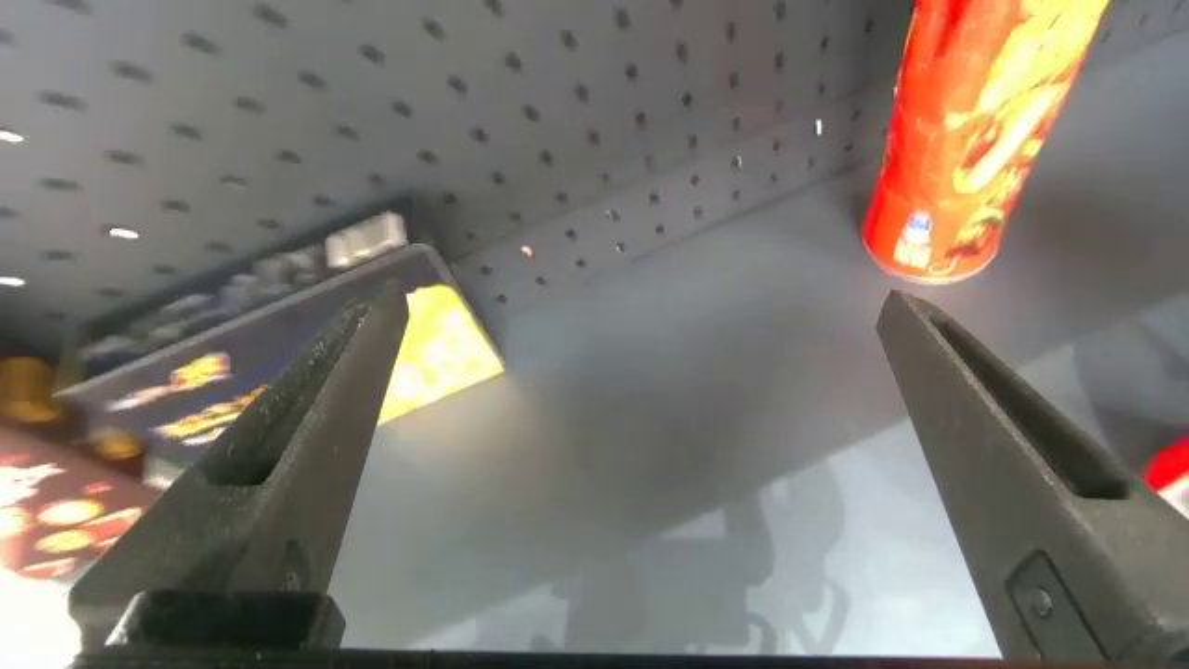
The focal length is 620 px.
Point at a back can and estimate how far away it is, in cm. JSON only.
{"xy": [974, 129], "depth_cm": 24.0}
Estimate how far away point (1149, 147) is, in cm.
34.8
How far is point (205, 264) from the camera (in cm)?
26.6
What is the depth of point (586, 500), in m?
0.29
